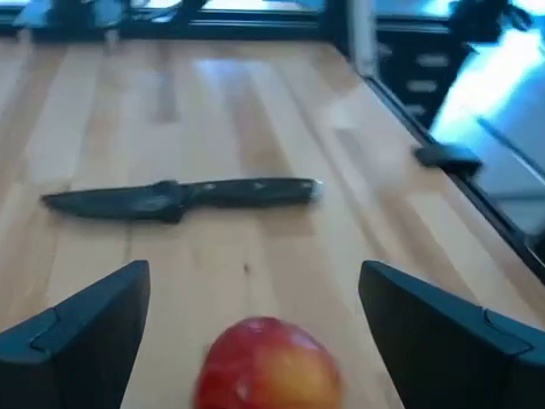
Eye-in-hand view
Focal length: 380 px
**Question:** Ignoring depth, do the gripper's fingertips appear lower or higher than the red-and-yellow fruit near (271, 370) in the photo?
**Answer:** Higher

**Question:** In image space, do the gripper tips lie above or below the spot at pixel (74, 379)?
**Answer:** Above

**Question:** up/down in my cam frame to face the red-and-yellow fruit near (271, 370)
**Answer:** Down

